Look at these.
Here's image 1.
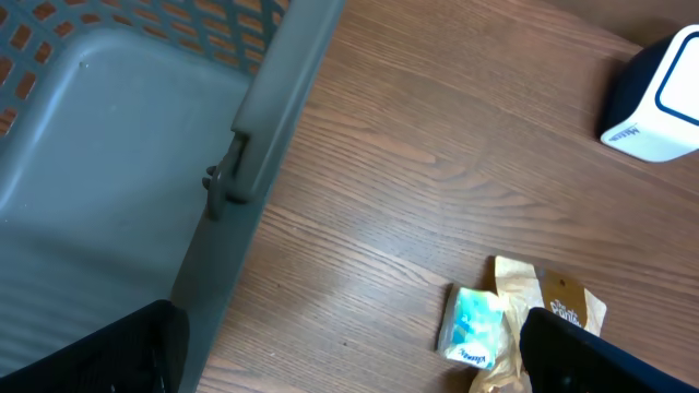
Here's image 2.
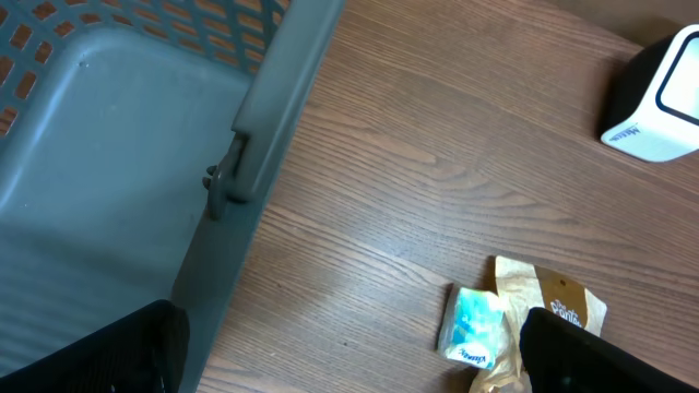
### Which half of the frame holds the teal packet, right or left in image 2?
Right

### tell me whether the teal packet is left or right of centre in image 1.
Right

